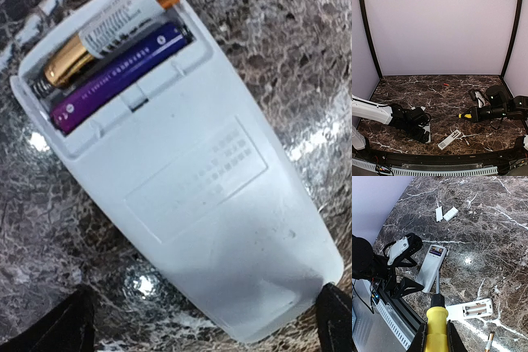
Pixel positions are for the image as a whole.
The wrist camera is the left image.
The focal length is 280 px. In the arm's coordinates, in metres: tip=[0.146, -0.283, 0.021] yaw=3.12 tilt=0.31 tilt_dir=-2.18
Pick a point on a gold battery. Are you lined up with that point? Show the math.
Gold battery: at (100, 39)
Going straight down, the gripper lands at: (206, 305)
Gap right in the image ~ -0.027 m
Gap up in the image ~ 0.087 m
Image right, in the arm's axes = (cos(yaw), sin(yaw)) = (cos(3.12), sin(3.12)) = (-1.000, 0.022)
Image up, in the arm's axes = (-sin(yaw), cos(yaw)) = (-0.022, -1.000)
Move = gap right * image right + gap up * image up = -0.027 * (-1.000, 0.022) + 0.087 * (-0.022, -1.000) = (0.025, -0.088) m
Target = tip + move = (0.146, -0.283) + (0.025, -0.088) = (0.171, -0.371) m
Distance to move = sqrt(0.025**2 + (-0.088)**2) = 0.091 m
Lined up (within 0.02 m)? 0.091 >= 0.02, so no
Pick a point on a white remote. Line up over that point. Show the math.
White remote: at (190, 189)
Going straight down, the gripper lands at: (206, 305)
Gap right in the image ~ -0.005 m
Gap up in the image ~ 0.047 m
Image right, in the arm's axes = (cos(yaw), sin(yaw)) = (cos(3.12), sin(3.12)) = (-1.000, 0.022)
Image up, in the arm's axes = (-sin(yaw), cos(yaw)) = (-0.022, -1.000)
Move = gap right * image right + gap up * image up = -0.005 * (-1.000, 0.022) + 0.047 * (-0.022, -1.000) = (0.004, -0.047) m
Target = tip + move = (0.146, -0.283) + (0.004, -0.047) = (0.150, -0.330) m
Distance to move = sqrt(0.004**2 + (-0.047)**2) = 0.047 m
Lined up already (within 0.02 m)? 0.047 >= 0.02, so no
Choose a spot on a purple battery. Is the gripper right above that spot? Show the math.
Purple battery: at (121, 71)
Going straight down, the gripper lands at: (206, 305)
Gap right in the image ~ -0.023 m
Gap up in the image ~ 0.080 m
Image right, in the arm's axes = (cos(yaw), sin(yaw)) = (cos(3.12), sin(3.12)) = (-1.000, 0.022)
Image up, in the arm's axes = (-sin(yaw), cos(yaw)) = (-0.022, -1.000)
Move = gap right * image right + gap up * image up = -0.023 * (-1.000, 0.022) + 0.080 * (-0.022, -1.000) = (0.021, -0.081) m
Target = tip + move = (0.146, -0.283) + (0.021, -0.081) = (0.167, -0.364) m
Distance to move = sqrt(0.021**2 + (-0.081)**2) = 0.084 m
Lined up (within 0.02 m)? 0.084 >= 0.02, so no
